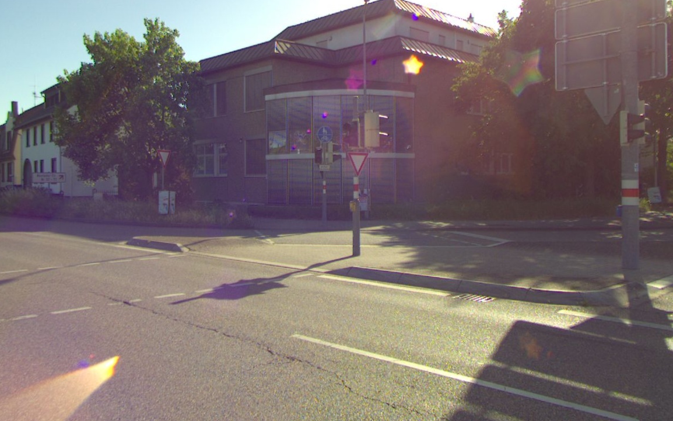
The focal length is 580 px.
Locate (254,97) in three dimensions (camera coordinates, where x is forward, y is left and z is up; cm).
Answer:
(3380, 487, 648)

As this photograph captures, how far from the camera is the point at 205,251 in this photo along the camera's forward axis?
1248 centimetres

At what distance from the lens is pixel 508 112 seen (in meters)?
26.5

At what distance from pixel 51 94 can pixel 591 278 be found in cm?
4780

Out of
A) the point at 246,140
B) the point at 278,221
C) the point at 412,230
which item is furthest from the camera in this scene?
the point at 246,140

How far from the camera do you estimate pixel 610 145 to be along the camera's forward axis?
35.3 m

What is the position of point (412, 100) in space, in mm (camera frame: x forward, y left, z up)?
(32306, -4090, 5820)

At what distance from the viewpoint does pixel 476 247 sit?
14.2 metres

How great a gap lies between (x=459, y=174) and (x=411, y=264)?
27.9 metres

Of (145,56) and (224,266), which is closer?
(224,266)

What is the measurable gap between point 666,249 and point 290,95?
21.1 meters

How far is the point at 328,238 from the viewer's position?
16.1 m

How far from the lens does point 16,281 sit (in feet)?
26.6

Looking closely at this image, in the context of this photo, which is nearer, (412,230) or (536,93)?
(412,230)

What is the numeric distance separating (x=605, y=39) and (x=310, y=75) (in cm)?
2362

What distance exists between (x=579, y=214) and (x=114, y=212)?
19.6m

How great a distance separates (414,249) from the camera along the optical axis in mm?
13627

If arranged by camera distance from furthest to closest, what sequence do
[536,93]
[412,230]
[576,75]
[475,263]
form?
1. [536,93]
2. [412,230]
3. [576,75]
4. [475,263]

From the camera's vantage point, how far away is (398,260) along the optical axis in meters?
11.6

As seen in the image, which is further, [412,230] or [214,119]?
[214,119]

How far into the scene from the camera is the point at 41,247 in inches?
482

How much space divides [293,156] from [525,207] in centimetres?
1186

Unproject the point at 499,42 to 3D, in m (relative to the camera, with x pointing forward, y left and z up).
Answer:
(29.98, -8.05, 8.13)
